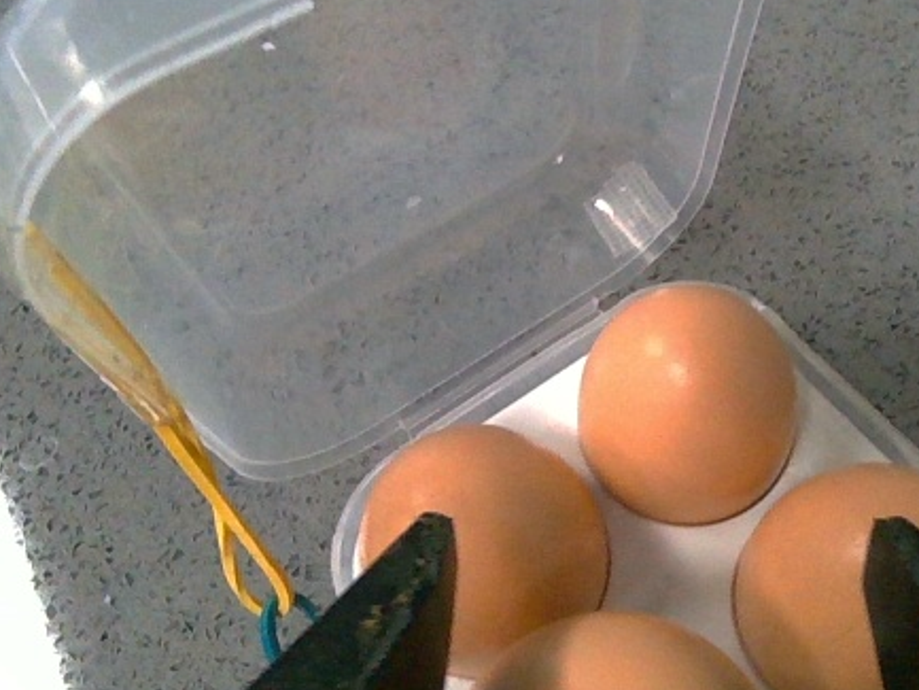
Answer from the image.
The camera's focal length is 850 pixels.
### If this photo were rotated 180 degrees, which would then sit nearer the bottom edge, the top egg at (688,404) or the rounded hinged lid?
1) the top egg
2) the rounded hinged lid
2

### Suppose a radar at the camera lens pinged once. Would the echo off the rounded hinged lid arrive after the echo off the top egg at (688,404)?
1) no
2) yes
2

### Suppose the rounded hinged lid is slid to the right in the camera's view while the gripper stays still. Relative to the gripper, is the rounded hinged lid moving toward it or away from it?
1) away from it
2) toward it
2

### Is the top egg at (688,404) closer to the left or right edge of the photo?
1) right
2) left
1

### If the screen darkens row by row starting at the bottom, which of the top egg at (688,404) or the rounded hinged lid goes dark first?
1) the rounded hinged lid
2) the top egg
2

### Sideways bump of the rounded hinged lid with the gripper: leading edge is left or right, camera view?
1) right
2) left
2

